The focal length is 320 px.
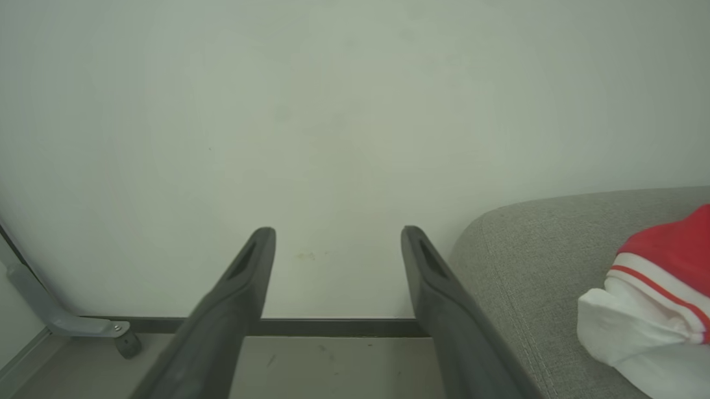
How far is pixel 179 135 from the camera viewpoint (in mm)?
474

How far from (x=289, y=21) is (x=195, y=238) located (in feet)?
1.323

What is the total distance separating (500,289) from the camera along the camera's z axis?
11.41 inches

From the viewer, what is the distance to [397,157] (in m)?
0.448

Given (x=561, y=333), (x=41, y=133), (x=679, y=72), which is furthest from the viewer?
(x=41, y=133)

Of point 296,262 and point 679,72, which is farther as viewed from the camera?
point 296,262

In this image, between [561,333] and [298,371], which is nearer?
[561,333]

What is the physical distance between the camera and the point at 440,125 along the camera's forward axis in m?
0.419

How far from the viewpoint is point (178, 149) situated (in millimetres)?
487

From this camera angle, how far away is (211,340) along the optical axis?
6.6 centimetres

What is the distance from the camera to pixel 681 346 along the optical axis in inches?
5.85

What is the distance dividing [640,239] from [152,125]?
0.577m

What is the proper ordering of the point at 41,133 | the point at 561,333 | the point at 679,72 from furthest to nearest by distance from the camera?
the point at 41,133, the point at 679,72, the point at 561,333

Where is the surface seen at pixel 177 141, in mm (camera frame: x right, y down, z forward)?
(-274, -89, 480)

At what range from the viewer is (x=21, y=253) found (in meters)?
0.646

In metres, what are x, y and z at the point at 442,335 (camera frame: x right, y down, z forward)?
(0.021, 0.033, 0.076)

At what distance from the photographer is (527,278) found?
0.917 ft

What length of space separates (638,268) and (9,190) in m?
0.915

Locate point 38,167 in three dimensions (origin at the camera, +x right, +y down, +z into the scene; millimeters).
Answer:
(-565, -58, 534)

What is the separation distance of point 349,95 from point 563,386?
0.365 metres

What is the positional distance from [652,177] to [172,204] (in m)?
0.724

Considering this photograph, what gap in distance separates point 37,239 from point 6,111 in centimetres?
27.9
